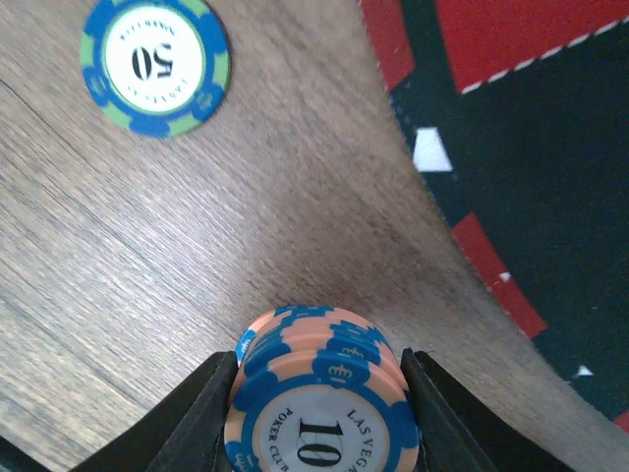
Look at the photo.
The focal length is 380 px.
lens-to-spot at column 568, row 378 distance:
12 cm
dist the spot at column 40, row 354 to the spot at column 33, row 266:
3 cm
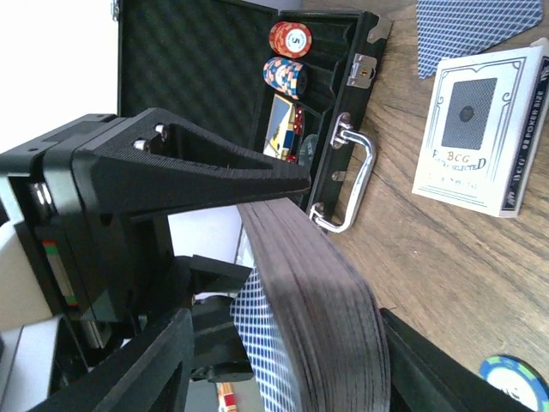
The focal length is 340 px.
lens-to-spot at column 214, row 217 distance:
67 cm
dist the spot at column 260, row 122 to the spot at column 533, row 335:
40 cm
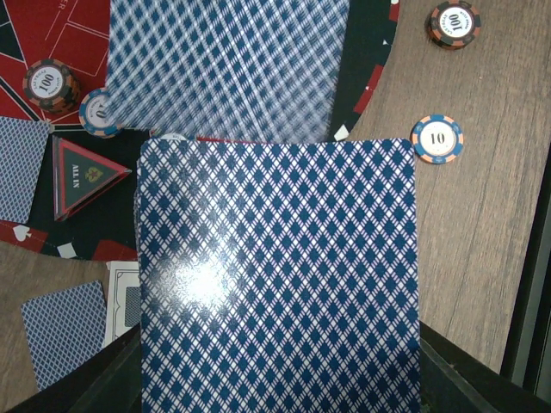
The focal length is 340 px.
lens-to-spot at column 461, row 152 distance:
27 cm
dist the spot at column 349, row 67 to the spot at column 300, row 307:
25 cm
